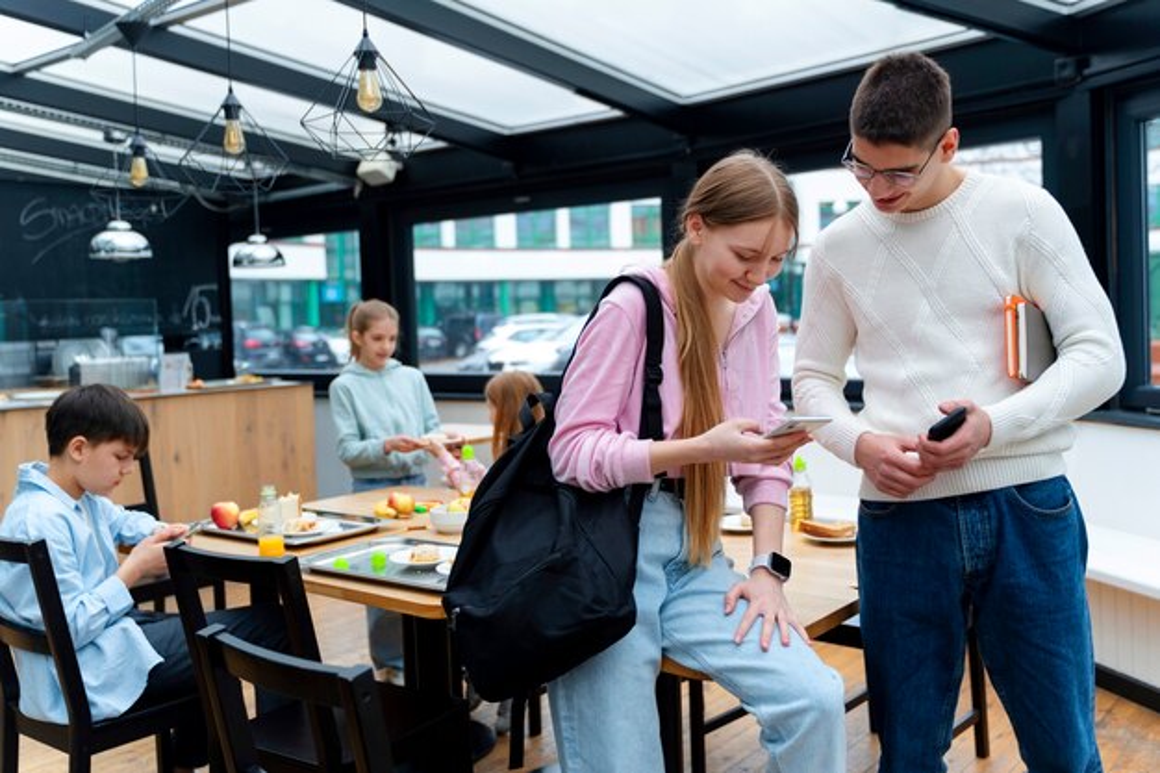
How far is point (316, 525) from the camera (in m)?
2.78
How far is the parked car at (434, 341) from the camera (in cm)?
703.1
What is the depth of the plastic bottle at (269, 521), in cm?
277.9
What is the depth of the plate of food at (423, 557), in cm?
237.9
